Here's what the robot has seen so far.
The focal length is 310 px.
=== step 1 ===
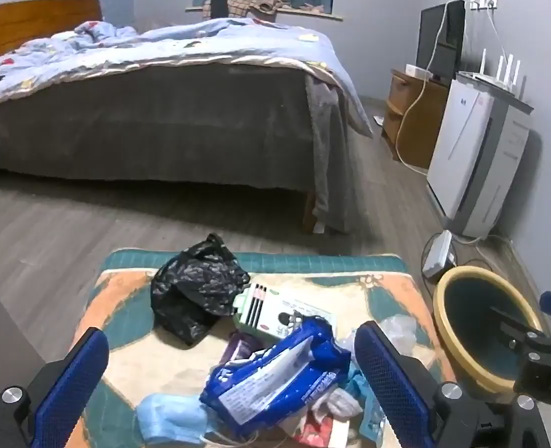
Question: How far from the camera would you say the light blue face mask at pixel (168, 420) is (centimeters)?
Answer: 24.6

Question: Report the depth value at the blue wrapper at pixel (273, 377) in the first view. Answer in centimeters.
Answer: 26.4

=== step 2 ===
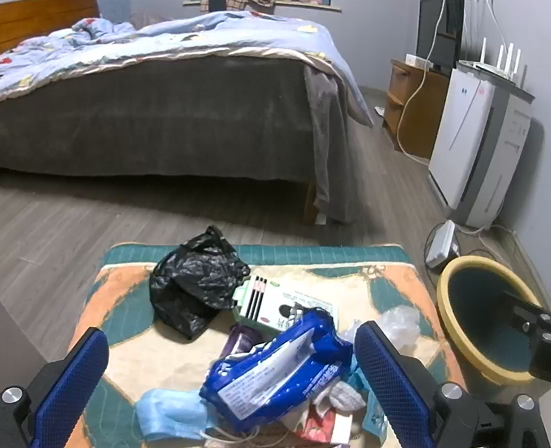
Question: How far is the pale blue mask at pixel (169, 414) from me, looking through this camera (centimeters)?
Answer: 24.6

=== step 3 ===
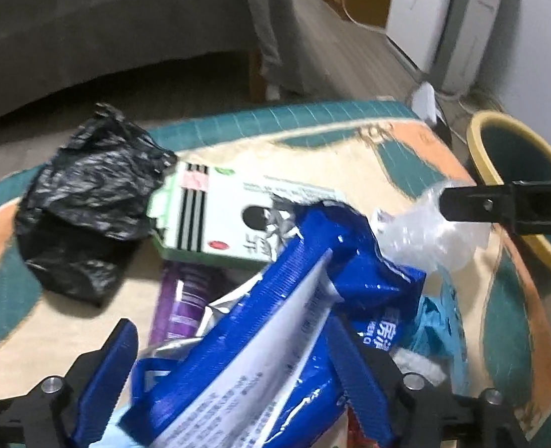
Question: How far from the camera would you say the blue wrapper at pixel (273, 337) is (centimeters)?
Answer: 11.2

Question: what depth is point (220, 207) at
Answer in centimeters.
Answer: 18.6

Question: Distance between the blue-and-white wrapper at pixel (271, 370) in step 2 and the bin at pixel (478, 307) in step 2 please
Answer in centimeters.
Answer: 49.5

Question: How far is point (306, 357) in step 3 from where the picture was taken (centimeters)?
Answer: 12.0

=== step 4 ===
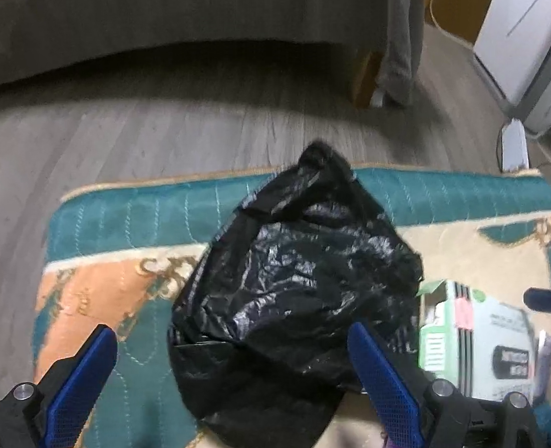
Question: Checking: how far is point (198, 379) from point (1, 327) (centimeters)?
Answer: 46.4

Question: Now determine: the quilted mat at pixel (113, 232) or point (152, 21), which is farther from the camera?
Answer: point (152, 21)

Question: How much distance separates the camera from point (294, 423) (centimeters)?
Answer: 12.5

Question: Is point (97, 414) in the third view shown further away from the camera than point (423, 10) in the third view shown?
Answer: Nope.

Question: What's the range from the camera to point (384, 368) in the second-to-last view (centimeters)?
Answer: 8.0

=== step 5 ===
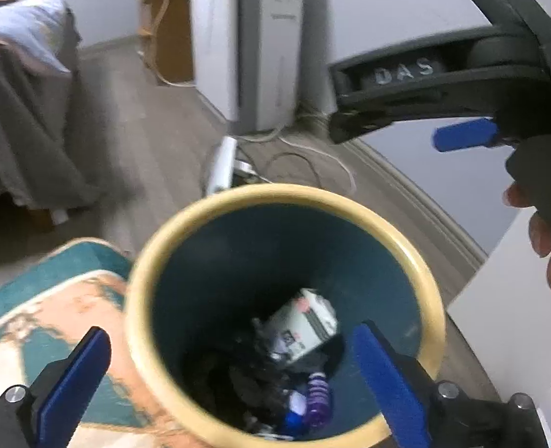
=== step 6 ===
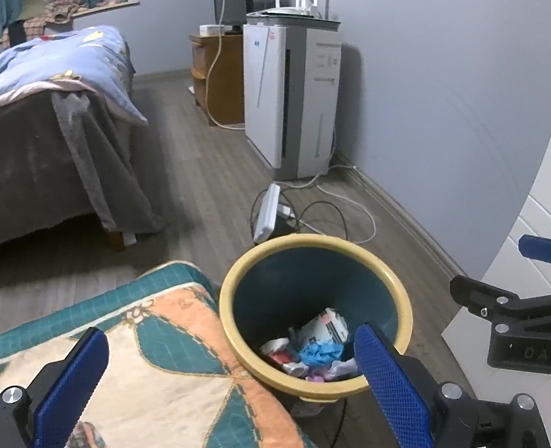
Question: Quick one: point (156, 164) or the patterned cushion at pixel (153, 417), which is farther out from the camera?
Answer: point (156, 164)

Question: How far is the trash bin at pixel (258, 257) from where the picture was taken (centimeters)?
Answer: 44.9

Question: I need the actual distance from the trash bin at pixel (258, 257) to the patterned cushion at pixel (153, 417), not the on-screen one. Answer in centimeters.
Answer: 26.4

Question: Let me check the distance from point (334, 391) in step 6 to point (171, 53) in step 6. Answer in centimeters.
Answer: 318.9

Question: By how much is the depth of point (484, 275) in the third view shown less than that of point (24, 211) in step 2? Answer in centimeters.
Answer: 66.7

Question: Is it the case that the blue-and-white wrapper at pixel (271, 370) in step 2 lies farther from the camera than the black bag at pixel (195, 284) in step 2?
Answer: Nope.

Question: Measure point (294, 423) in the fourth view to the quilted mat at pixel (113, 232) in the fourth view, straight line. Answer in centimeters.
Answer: 15.1

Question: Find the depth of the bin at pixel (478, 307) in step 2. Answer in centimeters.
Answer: 51.4

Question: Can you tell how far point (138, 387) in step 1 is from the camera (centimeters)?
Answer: 29.2

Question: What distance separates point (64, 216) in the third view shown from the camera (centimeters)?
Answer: 17.6

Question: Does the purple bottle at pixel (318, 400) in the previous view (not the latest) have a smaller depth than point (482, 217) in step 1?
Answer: Yep.

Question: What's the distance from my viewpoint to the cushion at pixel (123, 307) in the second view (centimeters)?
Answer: 37.1

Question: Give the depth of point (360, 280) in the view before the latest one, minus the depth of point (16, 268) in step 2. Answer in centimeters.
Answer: -32.6

